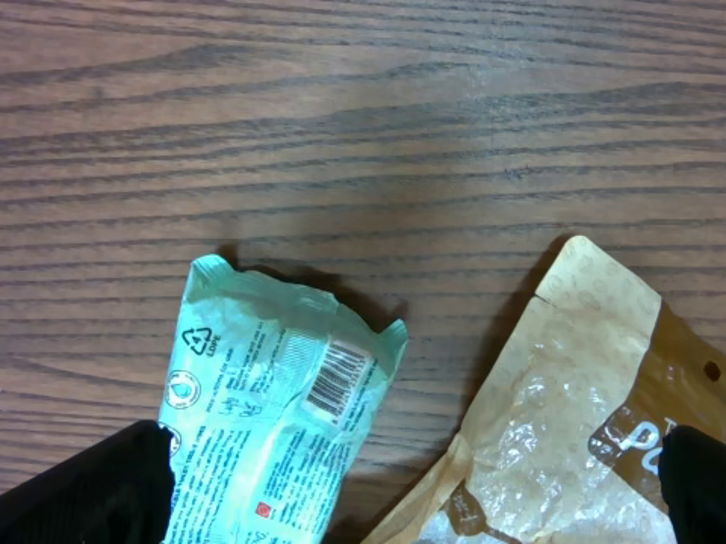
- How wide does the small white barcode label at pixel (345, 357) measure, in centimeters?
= 1.4
